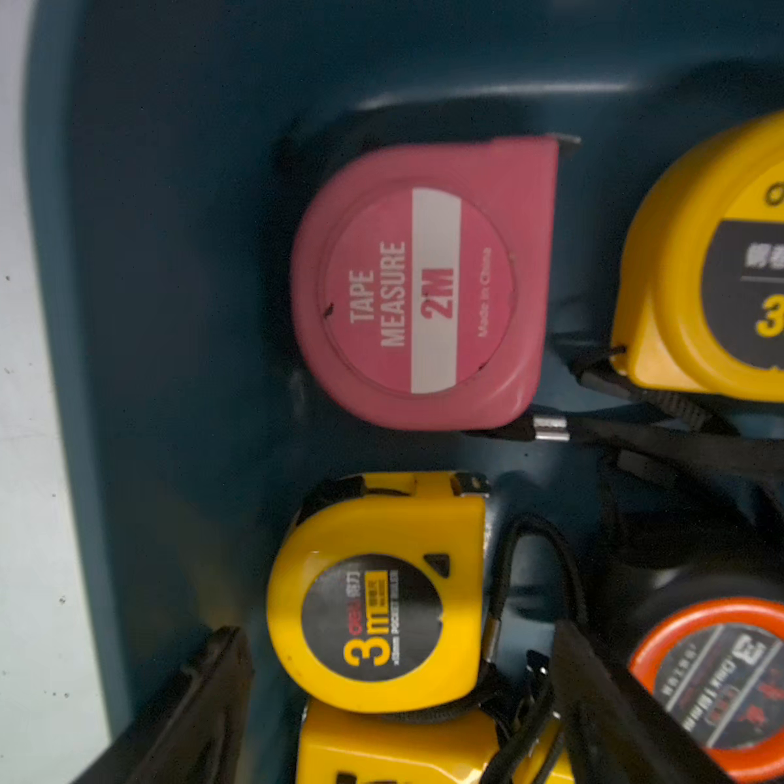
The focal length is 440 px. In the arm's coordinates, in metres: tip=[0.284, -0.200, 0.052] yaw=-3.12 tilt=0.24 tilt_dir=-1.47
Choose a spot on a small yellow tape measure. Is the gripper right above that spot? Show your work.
Small yellow tape measure: pixel (383, 611)
Spot straight below the gripper: (384, 622)
Gap right in the picture ≈ 0.000 m
Gap up in the picture ≈ 0.002 m
Picture right, in the arm's axes = (cos(yaw), sin(yaw)) = (cos(-3.12), sin(-3.12)) = (-1.000, -0.022)
Picture up, in the arm's axes = (-sin(yaw), cos(yaw)) = (0.022, -1.000)
Move = gap right × picture right + gap up × picture up = 0.000 × (-1.000, -0.022) + 0.002 × (0.022, -1.000) = (0.000, -0.002) m
New position = tip + move = (0.284, -0.200) + (0.000, -0.002) = (0.284, -0.202) m
Distance to move = √(0.000² + (-0.002)²) = 0.002 m
Lined up (within 0.02 m)? 0.002 < 0.02, so yes
